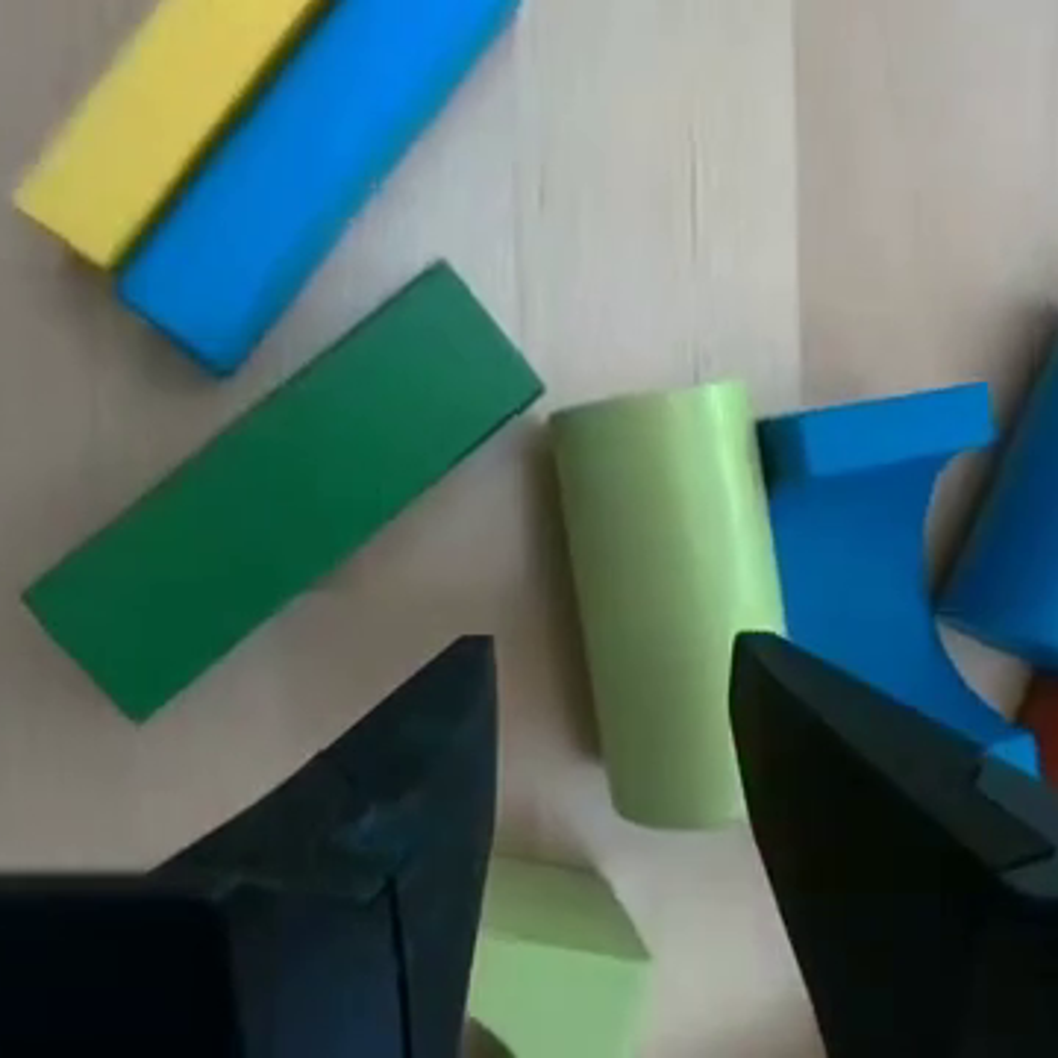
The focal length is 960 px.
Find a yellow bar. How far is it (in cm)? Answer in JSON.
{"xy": [207, 45], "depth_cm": 11.8}
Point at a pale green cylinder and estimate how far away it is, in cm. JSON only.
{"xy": [656, 451], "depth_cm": 12.8}
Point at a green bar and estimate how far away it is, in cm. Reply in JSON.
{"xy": [271, 504], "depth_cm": 13.0}
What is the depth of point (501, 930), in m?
0.12
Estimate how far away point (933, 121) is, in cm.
16.1
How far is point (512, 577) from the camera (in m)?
0.15
